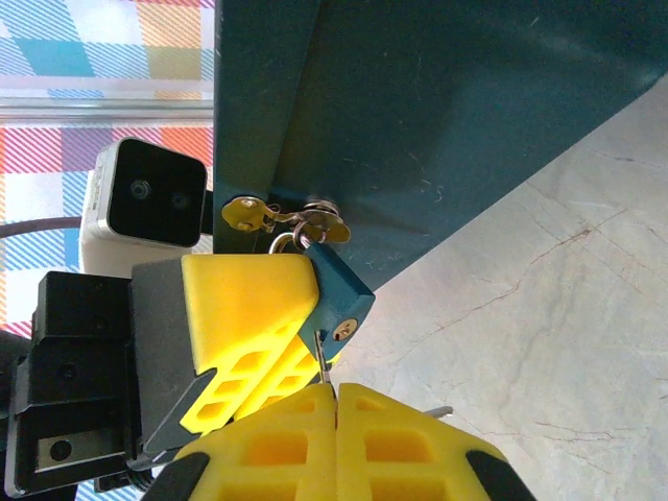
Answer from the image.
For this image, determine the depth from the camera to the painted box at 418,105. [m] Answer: ~0.083 m
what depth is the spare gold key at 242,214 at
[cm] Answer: ~11.5 cm
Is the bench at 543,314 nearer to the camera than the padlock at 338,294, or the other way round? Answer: the padlock
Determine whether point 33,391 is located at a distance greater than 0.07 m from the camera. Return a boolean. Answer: true
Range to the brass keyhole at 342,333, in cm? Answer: ~11.4 cm
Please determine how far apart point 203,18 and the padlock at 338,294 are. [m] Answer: ~0.640 m
